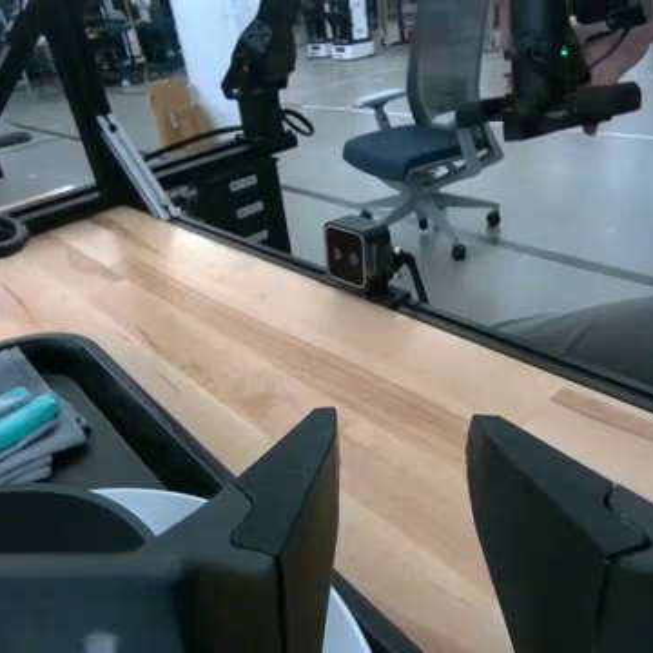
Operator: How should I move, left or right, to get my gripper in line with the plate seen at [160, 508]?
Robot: Left.
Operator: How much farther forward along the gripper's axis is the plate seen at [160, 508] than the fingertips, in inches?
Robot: 3.7 inches.
